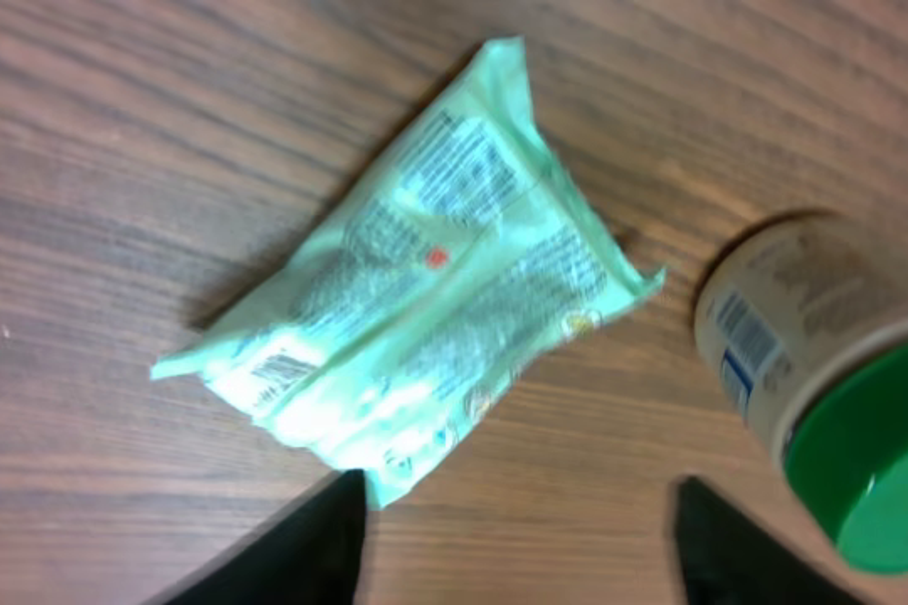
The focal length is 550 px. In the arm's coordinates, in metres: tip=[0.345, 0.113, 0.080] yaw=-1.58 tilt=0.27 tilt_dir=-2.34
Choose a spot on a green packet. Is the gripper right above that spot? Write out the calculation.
Green packet: pixel (461, 268)
Spot straight below the gripper: (476, 300)
Error right in the image ≈ -0.003 m
Error up in the image ≈ 0.009 m
Image right, in the arm's axes = (cos(yaw), sin(yaw)) = (cos(-1.58), sin(-1.58)) = (-0.009, -1.000)
Image up, in the arm's axes = (-sin(yaw), cos(yaw)) = (1.000, -0.009)
Move = error right × image right + error up × image up = -0.003 × (-0.009, -1.000) + 0.009 × (1.000, -0.009) = (0.009, 0.003) m
Target = tip + move = (0.345, 0.113) + (0.009, 0.003) = (0.354, 0.116) m
Length of the move = √(0.009² + 0.003²) = 0.009 m
Lined up (within 0.02 m)? 0.009 < 0.02, so yes
